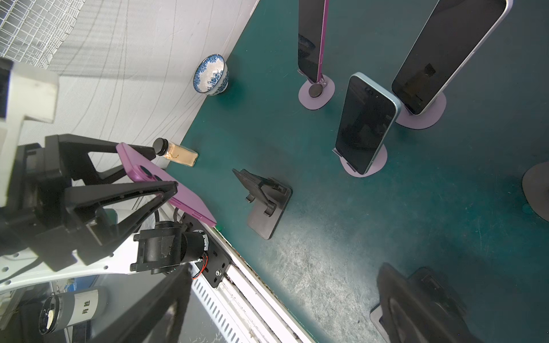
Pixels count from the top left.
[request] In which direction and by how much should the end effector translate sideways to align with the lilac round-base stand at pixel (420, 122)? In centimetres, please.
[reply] right 24.8 centimetres
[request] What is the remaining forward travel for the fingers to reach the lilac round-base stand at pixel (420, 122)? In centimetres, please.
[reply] 28.5 centimetres
